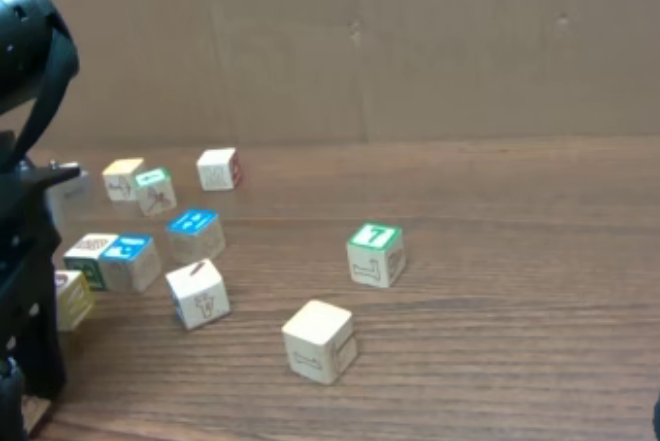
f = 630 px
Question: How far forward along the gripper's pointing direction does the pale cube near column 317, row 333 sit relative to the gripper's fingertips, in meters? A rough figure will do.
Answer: Roughly 0.20 meters ahead of the tips.

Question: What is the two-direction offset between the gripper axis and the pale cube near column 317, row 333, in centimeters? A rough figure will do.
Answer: It's 2 centimeters to the left and 15 centimeters down in the gripper's frame.

